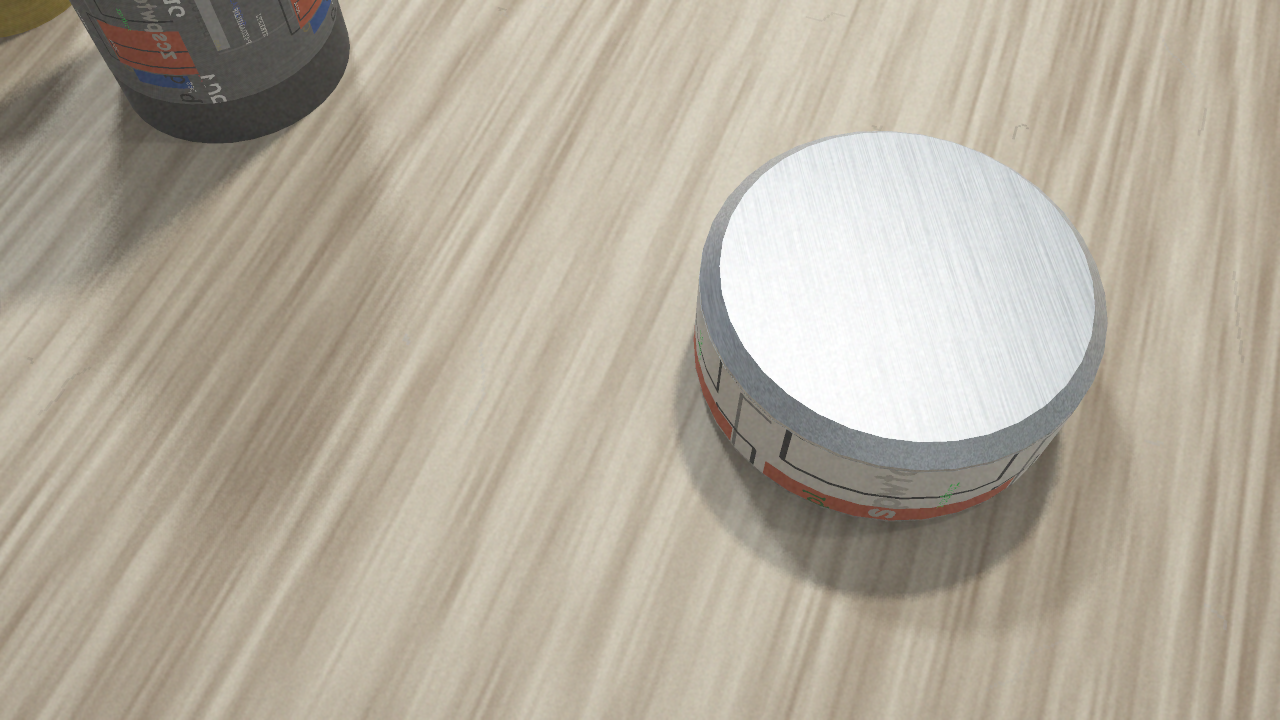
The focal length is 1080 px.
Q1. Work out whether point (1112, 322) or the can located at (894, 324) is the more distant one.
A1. Point (1112, 322).

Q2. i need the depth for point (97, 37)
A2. 10.3 inches.

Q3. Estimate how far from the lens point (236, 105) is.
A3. 10.8 inches.

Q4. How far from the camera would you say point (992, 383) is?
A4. 8.3 inches.

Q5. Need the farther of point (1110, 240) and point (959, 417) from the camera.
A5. Point (1110, 240).

